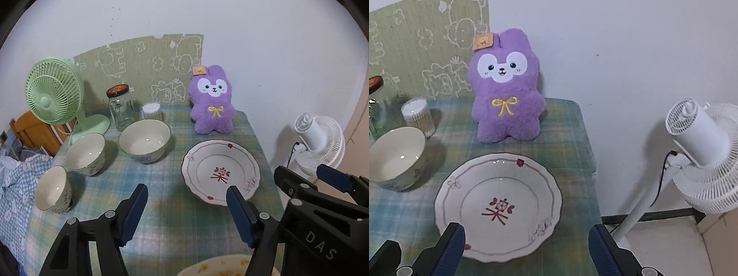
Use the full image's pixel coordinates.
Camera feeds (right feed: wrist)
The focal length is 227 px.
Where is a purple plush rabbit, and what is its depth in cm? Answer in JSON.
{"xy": [506, 91], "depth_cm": 37.3}
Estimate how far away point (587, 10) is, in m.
0.36
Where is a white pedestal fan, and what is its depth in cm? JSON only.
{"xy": [711, 153], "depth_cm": 37.2}
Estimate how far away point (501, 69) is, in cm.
36.9
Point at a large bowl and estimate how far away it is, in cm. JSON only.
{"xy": [394, 162], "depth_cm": 36.1}
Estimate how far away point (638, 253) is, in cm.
95.2
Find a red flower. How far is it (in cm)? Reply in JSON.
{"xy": [499, 206], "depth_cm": 32.6}
